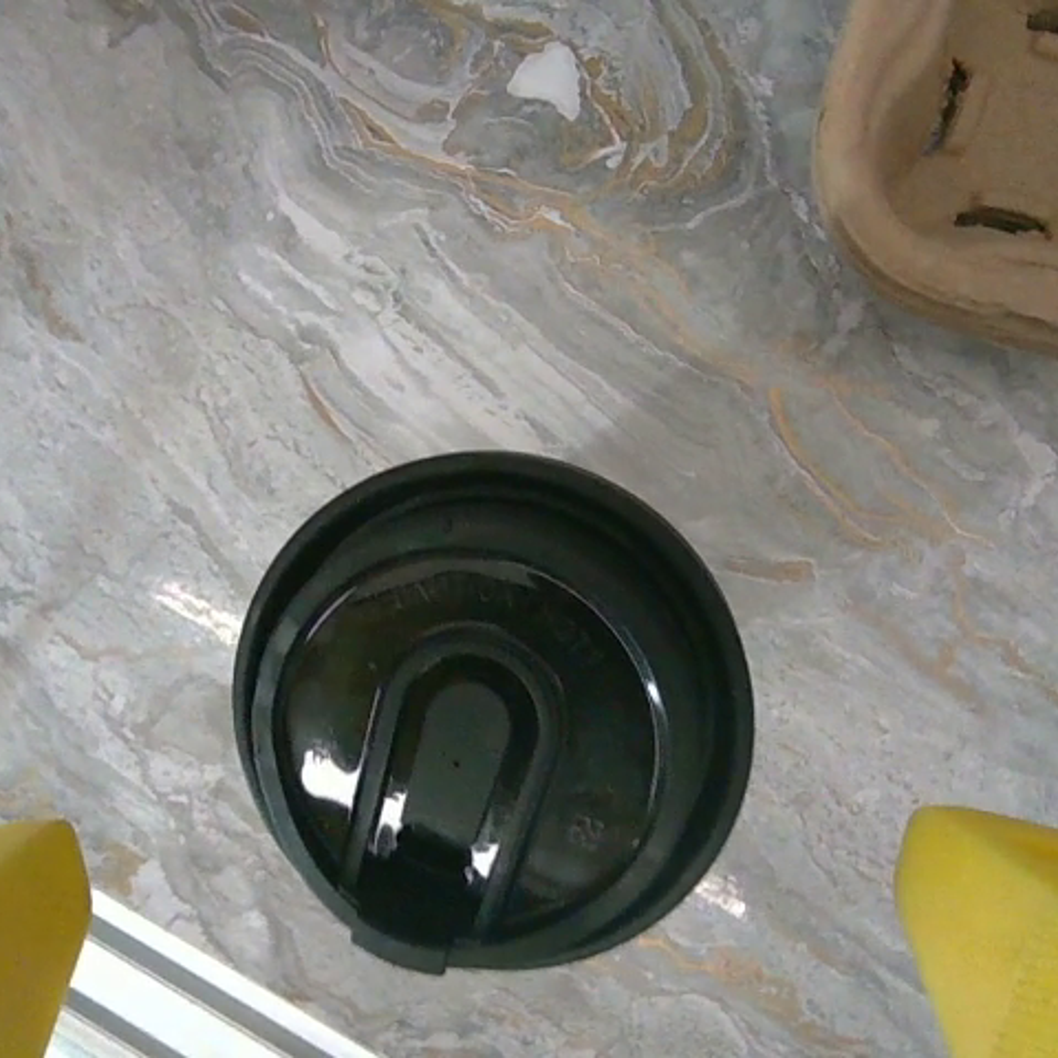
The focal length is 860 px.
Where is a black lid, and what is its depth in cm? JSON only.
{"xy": [497, 710], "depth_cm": 12.8}
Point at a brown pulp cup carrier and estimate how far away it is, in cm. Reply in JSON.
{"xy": [1001, 148], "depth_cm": 20.5}
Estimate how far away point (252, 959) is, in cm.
28.2
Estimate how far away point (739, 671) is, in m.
0.130
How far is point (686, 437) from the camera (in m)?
0.240
